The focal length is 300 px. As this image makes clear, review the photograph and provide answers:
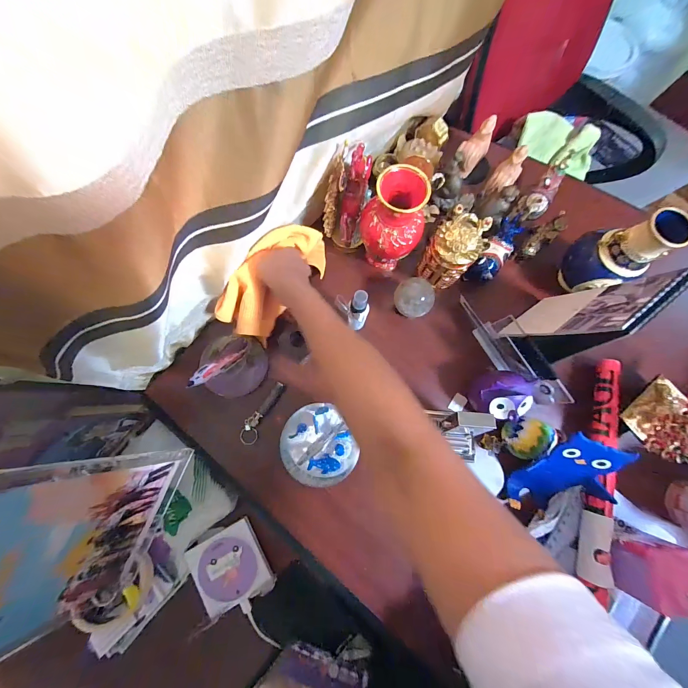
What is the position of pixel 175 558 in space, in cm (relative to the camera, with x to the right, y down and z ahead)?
(-25.1, 32.0, 44.3)

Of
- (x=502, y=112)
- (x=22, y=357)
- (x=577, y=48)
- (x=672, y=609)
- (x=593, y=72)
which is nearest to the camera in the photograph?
(x=22, y=357)

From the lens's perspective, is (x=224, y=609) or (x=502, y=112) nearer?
(x=224, y=609)

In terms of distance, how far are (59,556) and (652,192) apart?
1716 mm

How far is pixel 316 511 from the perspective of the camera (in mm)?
426

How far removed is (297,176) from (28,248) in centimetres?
27.4

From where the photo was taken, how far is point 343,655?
43.8 cm

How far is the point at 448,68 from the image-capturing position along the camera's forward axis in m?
0.363

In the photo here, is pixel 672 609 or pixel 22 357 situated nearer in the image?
pixel 22 357

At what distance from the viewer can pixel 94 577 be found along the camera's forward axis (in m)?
0.220

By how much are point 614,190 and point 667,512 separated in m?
1.173

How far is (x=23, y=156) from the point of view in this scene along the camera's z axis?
0.155 metres

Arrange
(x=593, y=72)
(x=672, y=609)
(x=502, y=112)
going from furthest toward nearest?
(x=593, y=72), (x=502, y=112), (x=672, y=609)

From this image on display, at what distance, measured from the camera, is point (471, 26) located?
0.339 meters

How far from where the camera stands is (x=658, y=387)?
1.406 feet

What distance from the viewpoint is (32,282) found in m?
0.226

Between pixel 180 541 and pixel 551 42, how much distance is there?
4.179ft

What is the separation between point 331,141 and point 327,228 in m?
0.107

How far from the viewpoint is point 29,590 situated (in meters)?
0.178

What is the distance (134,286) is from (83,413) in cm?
23.2

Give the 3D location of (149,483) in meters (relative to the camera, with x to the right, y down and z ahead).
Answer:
(-0.159, 0.114, 0.242)

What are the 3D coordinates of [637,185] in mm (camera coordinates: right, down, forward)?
(1046, -564, 1059)

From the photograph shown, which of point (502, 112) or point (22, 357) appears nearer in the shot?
point (22, 357)
